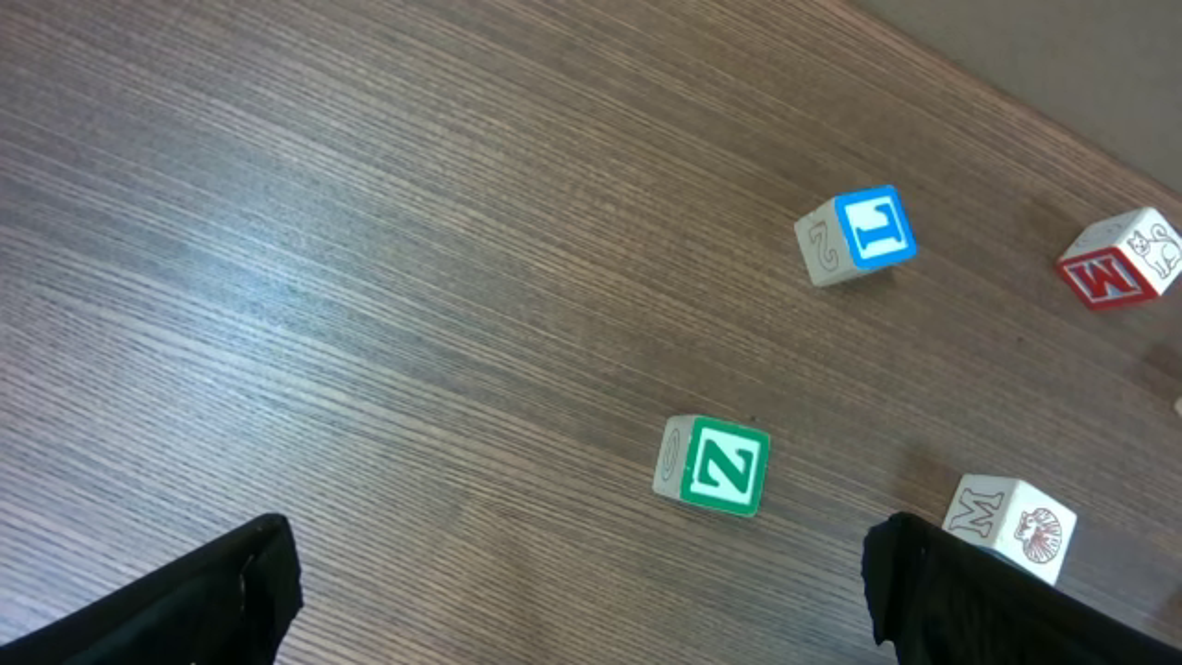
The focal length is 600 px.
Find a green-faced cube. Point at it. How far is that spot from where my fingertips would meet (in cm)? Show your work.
Where the fingertips would meet: pixel (587, 546), depth ≈ 9.5 cm
Green-faced cube: pixel (711, 462), depth ≈ 20.8 cm
Forward = object depth - fingertip depth = 20.8 - 9.5 = 11.3 cm
Right of the fingertips ≈ 4.2 cm
Down from the fingertips ≈ 1.1 cm
Distance = √(forward² + right² + down²) = √(11.3² + 4.2² + 1.1²) = 12.1 cm
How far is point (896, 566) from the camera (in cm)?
9.4
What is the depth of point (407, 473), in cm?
21.9
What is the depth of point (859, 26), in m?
0.295
